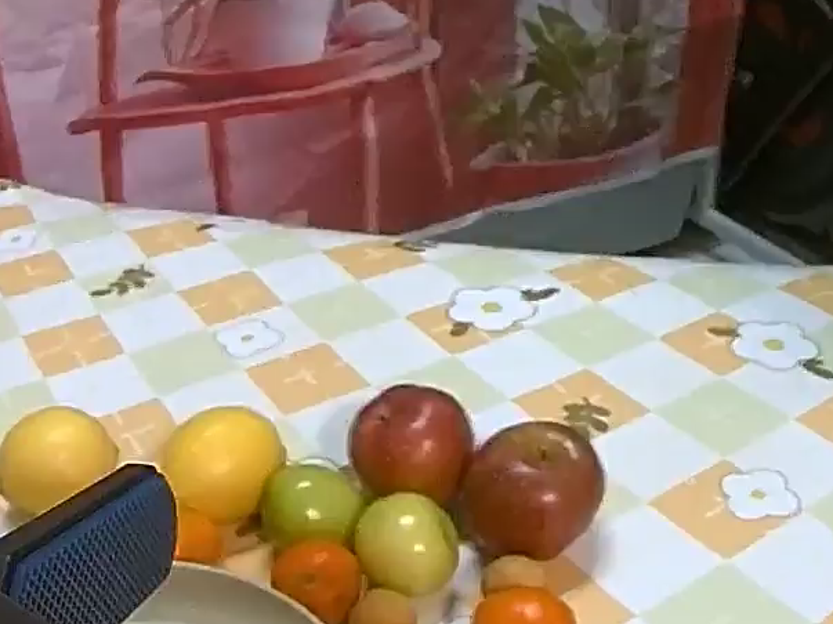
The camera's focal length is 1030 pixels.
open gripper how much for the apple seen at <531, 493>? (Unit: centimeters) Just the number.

6.2

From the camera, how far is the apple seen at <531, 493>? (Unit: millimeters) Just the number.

437

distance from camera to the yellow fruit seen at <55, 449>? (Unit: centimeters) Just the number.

44.6

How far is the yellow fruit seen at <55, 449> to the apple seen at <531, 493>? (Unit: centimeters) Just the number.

22.4

